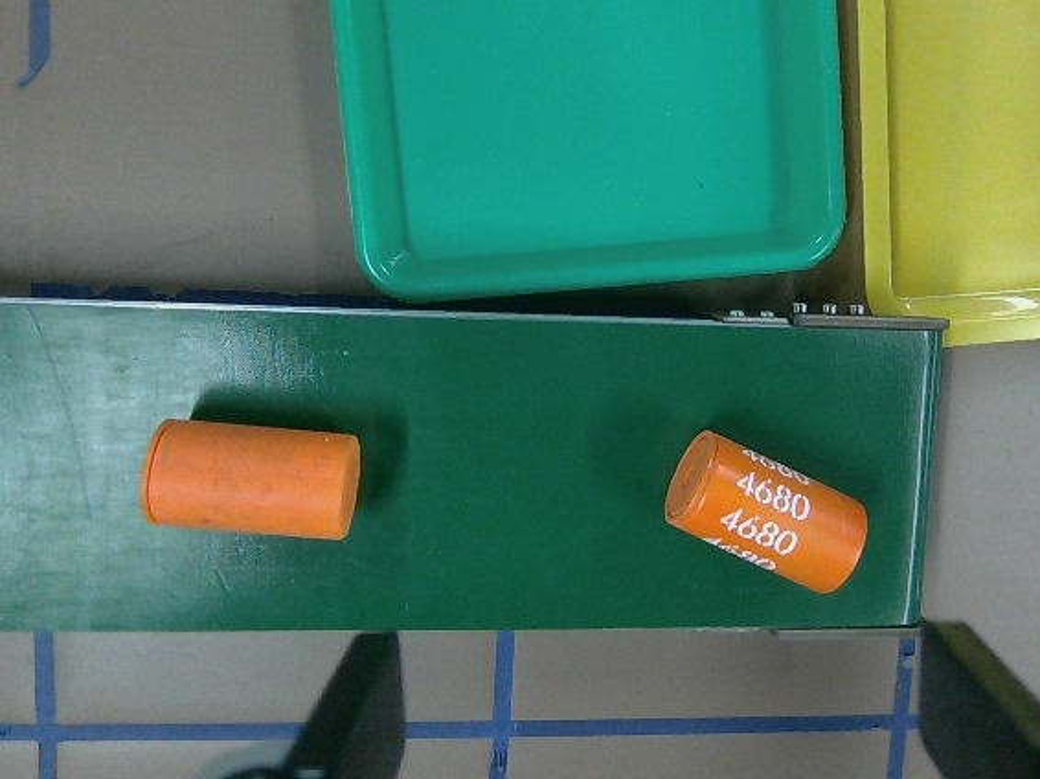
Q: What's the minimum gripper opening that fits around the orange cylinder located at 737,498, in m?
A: roughly 0.047 m
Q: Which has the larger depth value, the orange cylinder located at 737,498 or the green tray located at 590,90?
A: The more distant is the green tray.
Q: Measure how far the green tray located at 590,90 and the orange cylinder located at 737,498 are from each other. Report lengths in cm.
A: I'd say 22.2 cm.
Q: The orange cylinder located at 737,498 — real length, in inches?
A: Maybe 3.7 in.
